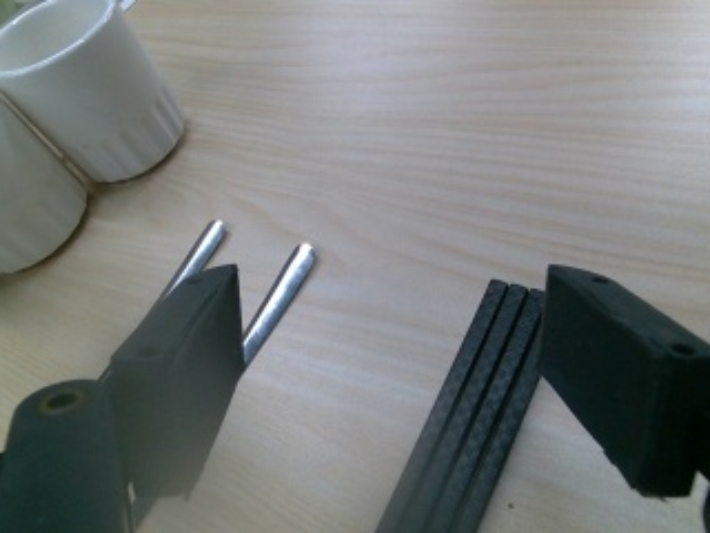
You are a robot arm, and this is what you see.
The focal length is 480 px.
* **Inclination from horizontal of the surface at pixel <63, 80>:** 87°
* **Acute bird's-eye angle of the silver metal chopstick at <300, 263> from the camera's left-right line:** 61°
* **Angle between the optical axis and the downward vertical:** 36°
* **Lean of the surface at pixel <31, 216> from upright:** 2°
